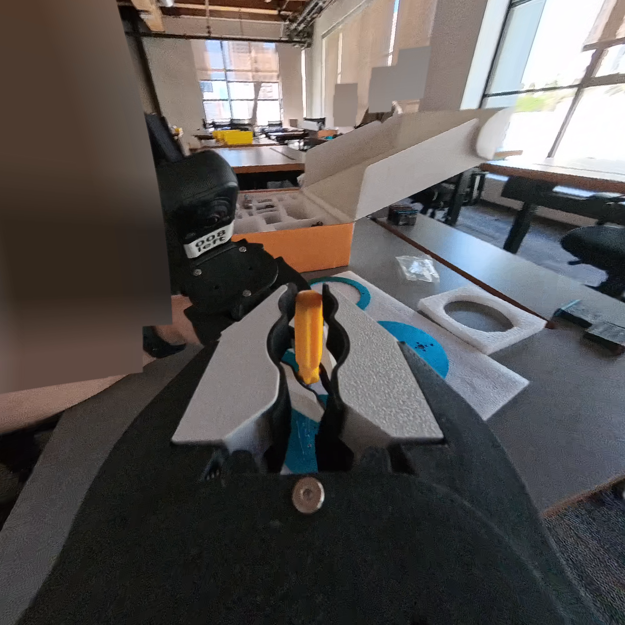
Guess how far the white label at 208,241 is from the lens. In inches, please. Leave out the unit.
7.5
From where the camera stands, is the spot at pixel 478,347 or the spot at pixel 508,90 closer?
spot at pixel 478,347
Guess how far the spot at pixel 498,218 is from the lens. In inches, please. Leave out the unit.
120.8
